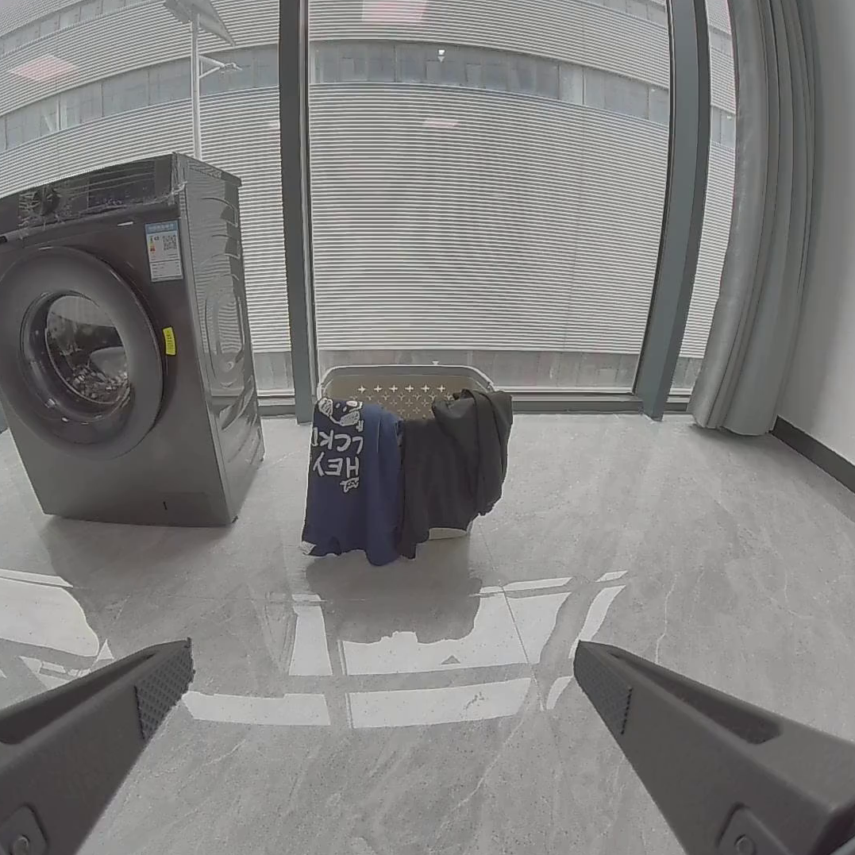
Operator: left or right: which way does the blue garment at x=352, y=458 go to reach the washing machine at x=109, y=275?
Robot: left
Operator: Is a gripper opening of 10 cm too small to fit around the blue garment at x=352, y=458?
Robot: yes
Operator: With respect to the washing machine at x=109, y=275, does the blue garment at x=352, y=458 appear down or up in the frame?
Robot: down
